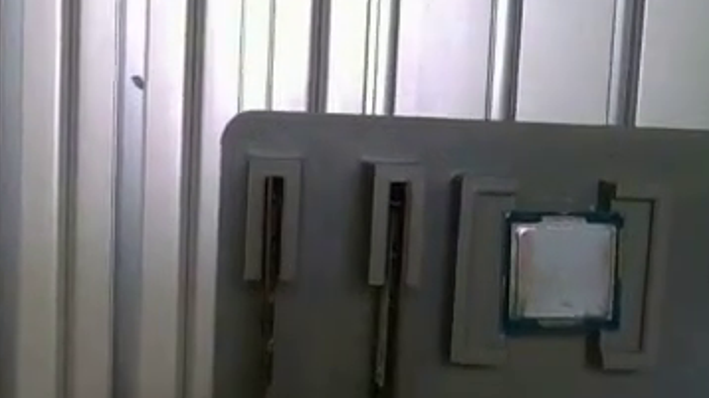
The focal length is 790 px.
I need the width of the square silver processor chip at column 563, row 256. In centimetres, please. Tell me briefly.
3.3 cm or so.

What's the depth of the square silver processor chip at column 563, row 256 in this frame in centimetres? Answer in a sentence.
The depth is 23.5 cm.

